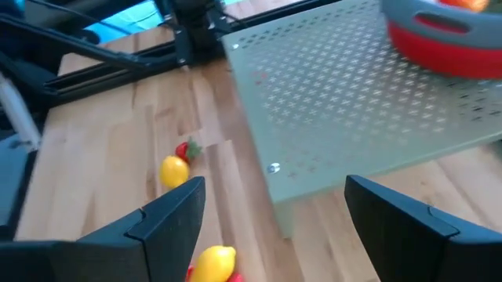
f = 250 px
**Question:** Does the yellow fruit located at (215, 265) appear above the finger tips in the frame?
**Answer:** No.

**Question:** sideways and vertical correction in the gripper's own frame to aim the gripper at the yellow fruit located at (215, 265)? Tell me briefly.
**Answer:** Move the gripper 58 millimetres left and 180 millimetres down.

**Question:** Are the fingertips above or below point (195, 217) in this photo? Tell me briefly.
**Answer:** In the photo, the fingertips are above point (195, 217).

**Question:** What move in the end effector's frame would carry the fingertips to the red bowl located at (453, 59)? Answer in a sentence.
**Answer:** The gripper should go 151 millimetres right, 45 millimetres up and 121 millimetres forward.

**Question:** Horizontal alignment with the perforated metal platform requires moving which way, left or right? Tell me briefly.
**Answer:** Right, no doubt.

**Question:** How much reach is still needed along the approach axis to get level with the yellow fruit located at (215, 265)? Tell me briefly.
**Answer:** That'd be 125 millimetres.

